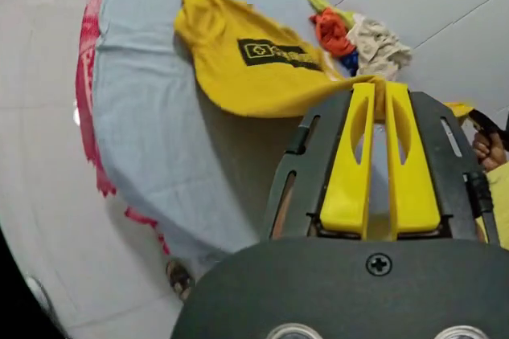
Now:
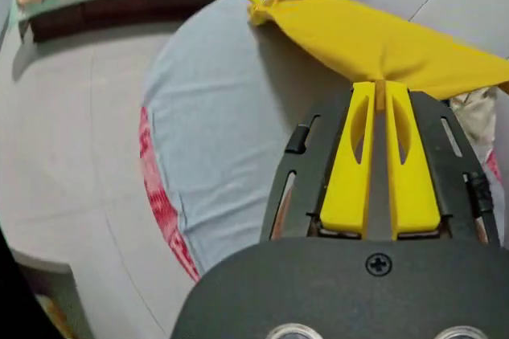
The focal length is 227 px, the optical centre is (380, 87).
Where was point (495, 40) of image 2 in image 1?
[410, 28]
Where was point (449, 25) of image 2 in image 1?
[372, 11]
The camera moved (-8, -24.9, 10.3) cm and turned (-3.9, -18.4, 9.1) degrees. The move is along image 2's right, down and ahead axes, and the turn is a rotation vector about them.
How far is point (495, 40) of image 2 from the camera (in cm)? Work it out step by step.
Match in image 1: (410, 28)
Lens distortion: too large to triangulate
Depth by eye ≈ 108.2 cm
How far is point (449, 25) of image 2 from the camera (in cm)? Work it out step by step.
Match in image 1: (372, 11)
Lens distortion: small
Without the rotation = (372, 11) rotated by (3.9, 18.4, -9.1) degrees = (433, -13)
Disparity in y = -13 − 25 = -38 px
Pixels from centre = -13 − 87 = -100 px
Depth = (focal length × move down − pixels from centre × move ahead) / disparity = (227 × (-24.9) − (-100) × 10.3) / (-38) = (-5652.3 − (-1030)) / (-38) = -4622.3 / (-38) = 121.6 cm
